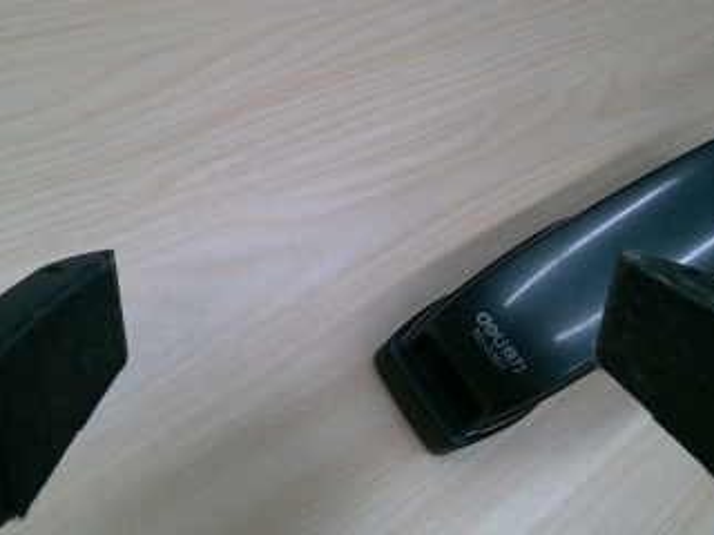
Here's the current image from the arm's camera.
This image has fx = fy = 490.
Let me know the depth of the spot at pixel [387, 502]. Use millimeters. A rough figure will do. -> 167
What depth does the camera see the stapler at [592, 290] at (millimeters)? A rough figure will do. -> 169
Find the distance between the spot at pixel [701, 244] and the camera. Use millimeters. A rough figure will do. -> 183
